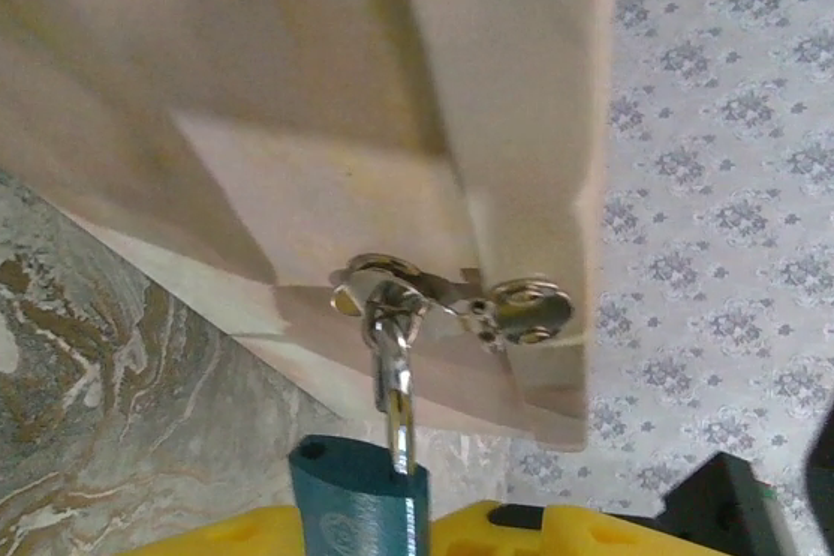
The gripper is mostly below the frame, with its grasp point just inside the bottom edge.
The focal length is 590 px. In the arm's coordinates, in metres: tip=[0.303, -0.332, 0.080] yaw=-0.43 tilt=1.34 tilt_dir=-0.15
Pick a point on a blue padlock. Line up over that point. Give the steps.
Blue padlock: pixel (364, 511)
Going straight down, the gripper lands at: (93, 488)
Gap right in the image ≈ -0.011 m (measured parallel to the ground, though from here the point appears right of the landing spot)
Gap up in the image ≈ 0.009 m (measured parallel to the ground, though from here the point appears below the landing spot)
Image right, in the arm's axes = (cos(yaw), sin(yaw)) = (cos(-0.43), sin(-0.43)) = (0.909, -0.417)
Image up, in the arm's axes = (-sin(yaw), cos(yaw)) = (0.417, 0.909)
Move = gap right · image right + gap up · image up = -0.011 · (0.909, -0.417) + 0.009 · (0.417, 0.909) = (-0.006, 0.013) m
Target = tip + move = (0.303, -0.332) + (-0.006, 0.013) = (0.297, -0.319) m
Distance to move = √((-0.006)² + 0.013²) = 0.014 m
Lined up to begin with (within 0.02 m)? 0.014 < 0.02, so yes
